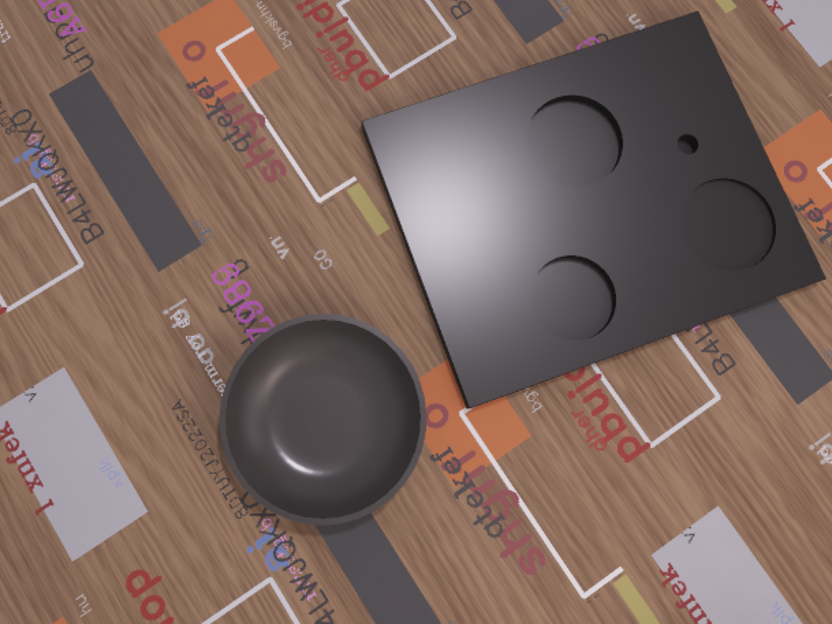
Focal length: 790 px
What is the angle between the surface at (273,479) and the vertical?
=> 47°.
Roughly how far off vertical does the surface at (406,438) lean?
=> 39°.
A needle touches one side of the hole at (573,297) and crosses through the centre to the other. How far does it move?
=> 4.5 cm.
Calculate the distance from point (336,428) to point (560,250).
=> 15.0 cm.
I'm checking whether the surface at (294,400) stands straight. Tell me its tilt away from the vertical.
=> 90°.
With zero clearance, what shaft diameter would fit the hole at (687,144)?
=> 1.2 cm.
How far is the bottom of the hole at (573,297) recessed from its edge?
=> 0.7 cm.
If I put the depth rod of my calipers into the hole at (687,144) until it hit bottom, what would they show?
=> 0.8 cm.
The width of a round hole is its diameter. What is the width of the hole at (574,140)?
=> 5.3 cm.
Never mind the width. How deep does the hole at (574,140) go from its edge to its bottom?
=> 0.7 cm.
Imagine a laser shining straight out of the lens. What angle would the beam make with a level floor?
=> 81°.
